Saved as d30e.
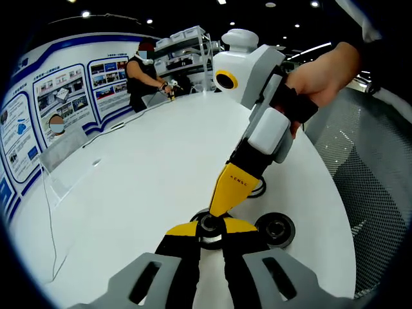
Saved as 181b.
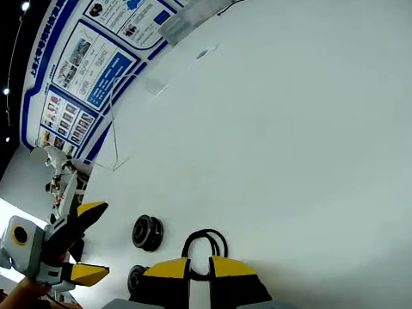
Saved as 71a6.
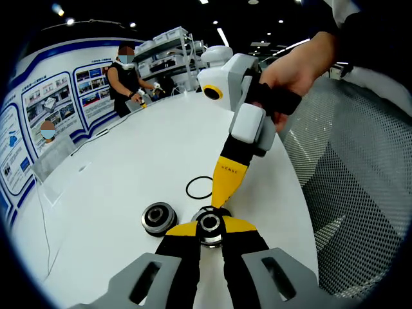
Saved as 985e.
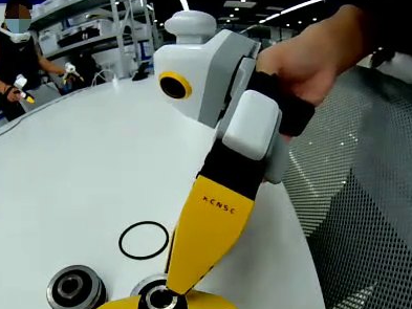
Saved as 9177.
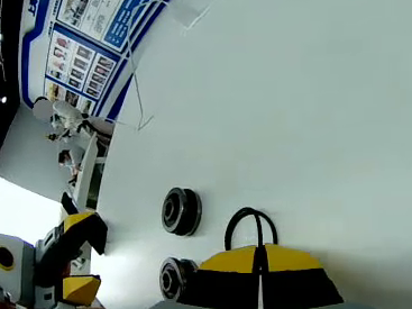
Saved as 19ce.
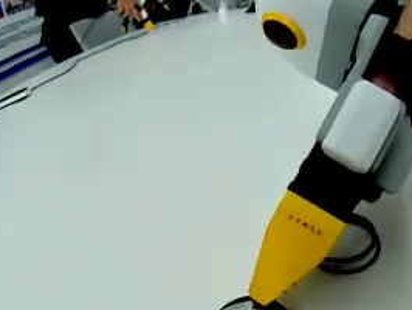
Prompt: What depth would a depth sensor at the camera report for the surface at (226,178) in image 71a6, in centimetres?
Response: Approximately 13cm

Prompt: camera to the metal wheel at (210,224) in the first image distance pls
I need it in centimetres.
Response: Approximately 12cm

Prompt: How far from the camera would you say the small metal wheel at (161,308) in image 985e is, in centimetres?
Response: Approximately 10cm

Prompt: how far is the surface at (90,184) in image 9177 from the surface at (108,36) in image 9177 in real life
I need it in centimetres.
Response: Approximately 164cm

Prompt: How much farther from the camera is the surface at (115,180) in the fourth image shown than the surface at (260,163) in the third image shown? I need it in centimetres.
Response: 5cm

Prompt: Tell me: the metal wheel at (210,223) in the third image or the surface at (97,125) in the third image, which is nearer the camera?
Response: The metal wheel at (210,223) in the third image

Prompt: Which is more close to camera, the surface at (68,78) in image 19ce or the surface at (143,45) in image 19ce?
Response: The surface at (68,78) in image 19ce

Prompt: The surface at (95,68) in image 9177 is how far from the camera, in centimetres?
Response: Approximately 286cm

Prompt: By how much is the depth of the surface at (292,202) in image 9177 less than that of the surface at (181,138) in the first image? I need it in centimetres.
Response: 24cm

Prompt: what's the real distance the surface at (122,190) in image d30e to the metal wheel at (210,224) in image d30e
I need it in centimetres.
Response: Approximately 18cm

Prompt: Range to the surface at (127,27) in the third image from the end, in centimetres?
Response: Approximately 248cm

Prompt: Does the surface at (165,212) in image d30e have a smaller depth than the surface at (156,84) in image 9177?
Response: Yes

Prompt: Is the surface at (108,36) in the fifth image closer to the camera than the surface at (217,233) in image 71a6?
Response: No

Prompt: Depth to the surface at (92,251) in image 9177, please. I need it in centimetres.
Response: Approximately 61cm

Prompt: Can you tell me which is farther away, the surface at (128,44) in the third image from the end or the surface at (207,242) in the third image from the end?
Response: The surface at (128,44) in the third image from the end

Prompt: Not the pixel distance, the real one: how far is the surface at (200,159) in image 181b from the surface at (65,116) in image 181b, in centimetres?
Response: Approximately 336cm

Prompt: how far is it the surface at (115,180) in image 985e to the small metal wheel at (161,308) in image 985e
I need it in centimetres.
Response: Approximately 19cm

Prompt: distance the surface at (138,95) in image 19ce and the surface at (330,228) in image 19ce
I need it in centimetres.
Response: Approximately 42cm

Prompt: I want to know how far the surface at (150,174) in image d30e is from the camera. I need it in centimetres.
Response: Approximately 24cm

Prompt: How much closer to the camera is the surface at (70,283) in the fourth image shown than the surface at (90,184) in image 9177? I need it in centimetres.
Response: 199cm

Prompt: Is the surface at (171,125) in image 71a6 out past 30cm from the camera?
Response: Yes

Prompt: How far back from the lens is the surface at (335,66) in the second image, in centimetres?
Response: Approximately 14cm

